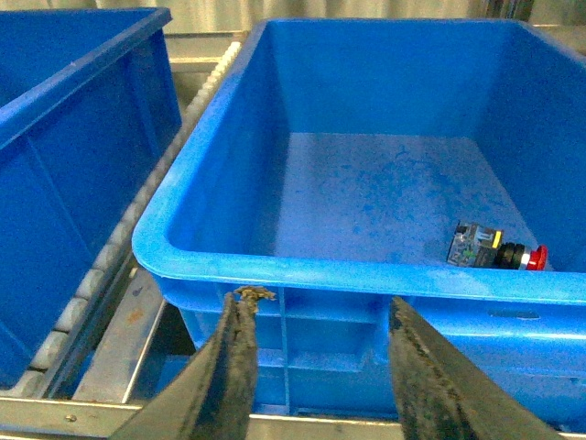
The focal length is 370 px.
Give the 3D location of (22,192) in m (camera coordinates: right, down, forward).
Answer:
(-0.225, -0.026, 0.301)

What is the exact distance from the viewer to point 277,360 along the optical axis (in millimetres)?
201

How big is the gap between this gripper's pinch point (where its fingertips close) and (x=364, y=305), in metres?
0.065

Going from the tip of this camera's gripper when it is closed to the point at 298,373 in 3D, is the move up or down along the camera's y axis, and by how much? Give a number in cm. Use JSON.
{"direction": "down", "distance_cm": 6.7}

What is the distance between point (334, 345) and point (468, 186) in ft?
1.213

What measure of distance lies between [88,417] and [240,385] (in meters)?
0.238

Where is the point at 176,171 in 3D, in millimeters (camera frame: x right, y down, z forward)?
(-65, -29, 202)

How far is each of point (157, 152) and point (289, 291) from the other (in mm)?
463

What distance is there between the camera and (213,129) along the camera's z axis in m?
0.241

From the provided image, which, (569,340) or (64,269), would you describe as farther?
(64,269)

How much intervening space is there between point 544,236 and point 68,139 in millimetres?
490

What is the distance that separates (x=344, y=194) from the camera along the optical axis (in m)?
0.471

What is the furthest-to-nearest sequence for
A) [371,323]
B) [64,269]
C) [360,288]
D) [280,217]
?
1. [280,217]
2. [64,269]
3. [371,323]
4. [360,288]

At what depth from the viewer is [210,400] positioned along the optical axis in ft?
0.213

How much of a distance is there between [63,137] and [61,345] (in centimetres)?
19.4

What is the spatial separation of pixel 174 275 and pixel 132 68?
17.04 inches

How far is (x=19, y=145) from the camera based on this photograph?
0.293m

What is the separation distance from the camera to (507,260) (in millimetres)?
340

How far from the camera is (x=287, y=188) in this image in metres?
0.484

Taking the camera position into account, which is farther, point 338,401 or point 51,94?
point 51,94

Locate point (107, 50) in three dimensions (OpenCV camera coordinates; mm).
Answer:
(-211, -197, 411)

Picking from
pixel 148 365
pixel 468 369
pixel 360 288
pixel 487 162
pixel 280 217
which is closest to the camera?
pixel 468 369

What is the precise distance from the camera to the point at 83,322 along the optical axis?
0.353m

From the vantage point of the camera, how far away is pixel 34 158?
1.020 feet

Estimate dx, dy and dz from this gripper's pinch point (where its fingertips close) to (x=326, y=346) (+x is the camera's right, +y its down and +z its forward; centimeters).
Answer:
(1.0, 4.2, 9.2)

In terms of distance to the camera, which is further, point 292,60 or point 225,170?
point 292,60

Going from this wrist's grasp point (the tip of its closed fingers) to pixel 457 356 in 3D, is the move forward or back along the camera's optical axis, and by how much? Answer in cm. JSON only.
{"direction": "back", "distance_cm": 2.7}
